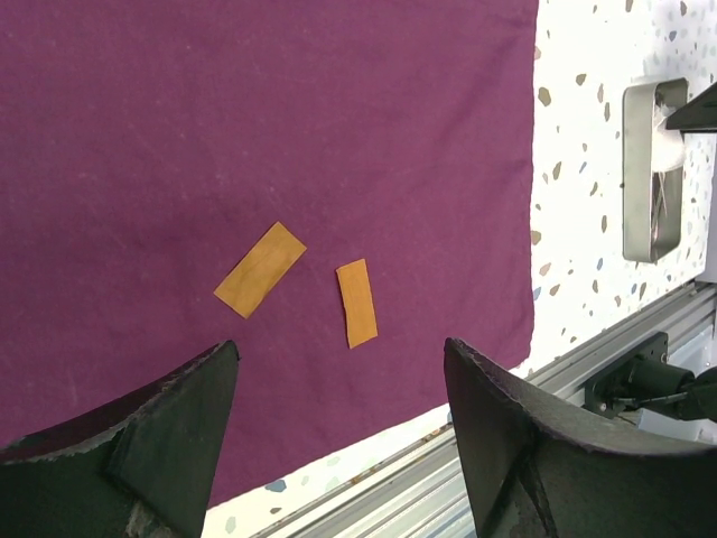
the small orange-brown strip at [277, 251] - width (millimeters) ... 25
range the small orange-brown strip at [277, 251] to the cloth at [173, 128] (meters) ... 0.09
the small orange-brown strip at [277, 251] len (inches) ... 2
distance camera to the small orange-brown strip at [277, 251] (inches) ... 10
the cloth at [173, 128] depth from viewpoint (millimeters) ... 220
